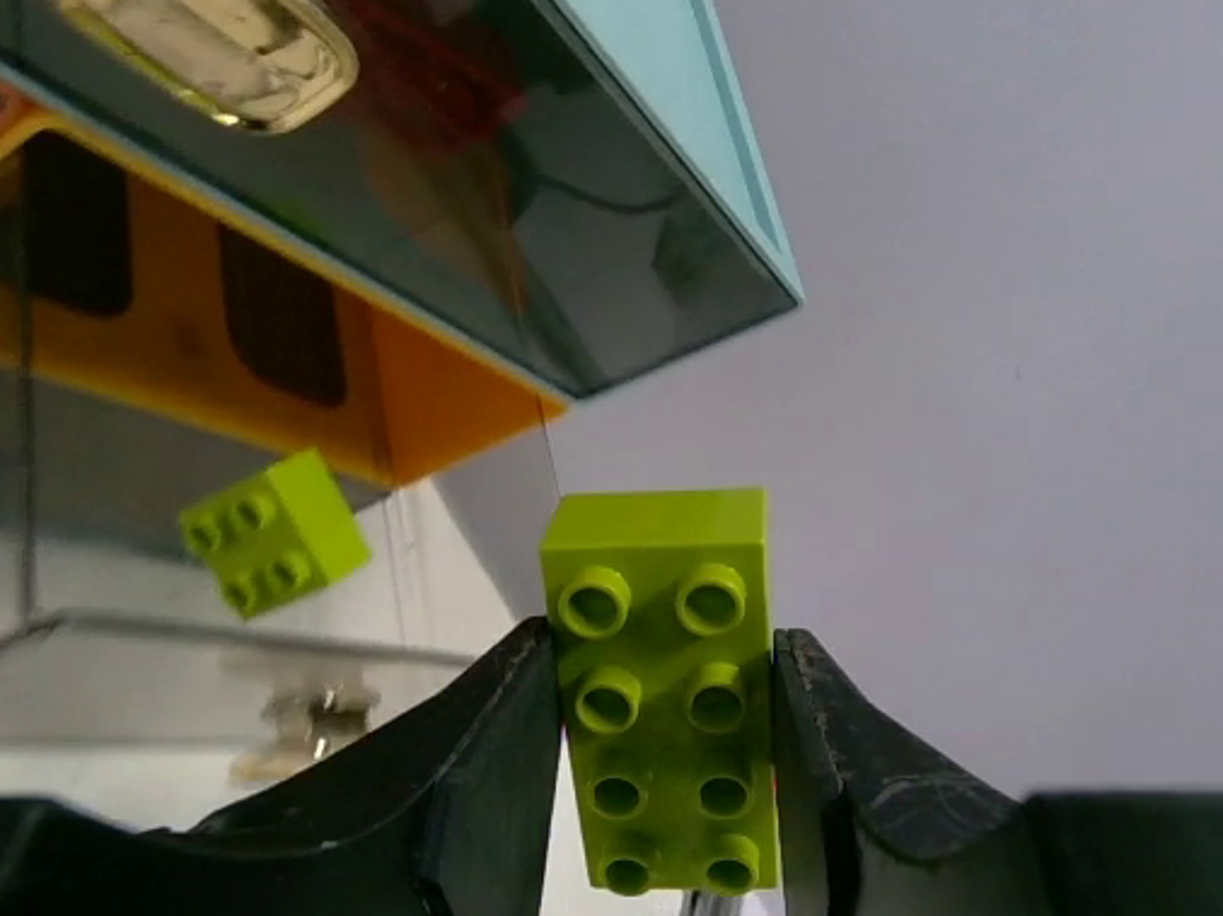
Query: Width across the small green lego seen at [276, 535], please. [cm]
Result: I'd estimate 3.5 centimeters.
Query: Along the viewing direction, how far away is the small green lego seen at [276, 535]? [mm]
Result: About 226 millimeters.
